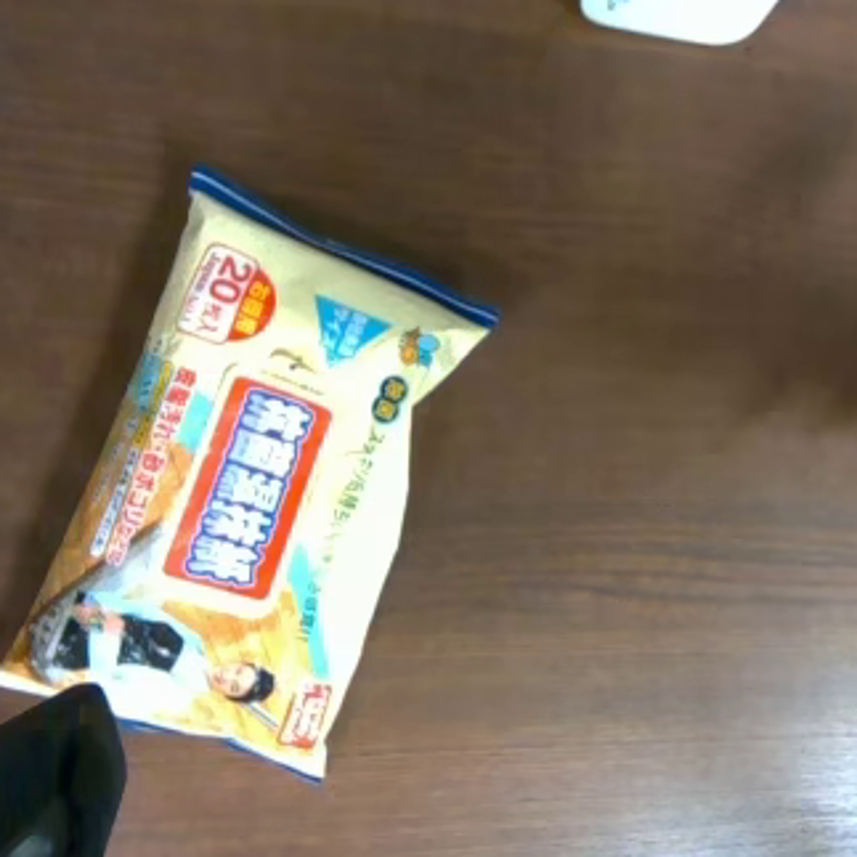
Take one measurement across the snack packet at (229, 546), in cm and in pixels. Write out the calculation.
Real size ≈ 20.9 cm
Edges: (158, 725), (347, 249)
Apparent size = √((347 - 158)² + (725 - 249)²) = 512 px
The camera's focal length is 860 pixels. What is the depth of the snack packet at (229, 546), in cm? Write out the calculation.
Distance = focal length · real size / apparent size = 860 · 20.9 / 512 = 35.1 cm
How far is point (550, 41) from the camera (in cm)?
41.6
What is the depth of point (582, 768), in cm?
41.3
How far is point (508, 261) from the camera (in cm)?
40.9
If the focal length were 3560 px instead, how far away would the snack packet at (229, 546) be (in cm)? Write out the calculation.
Distance = focal length · real size / apparent size = 3560 · 20.9 / 512 = 145.3 cm
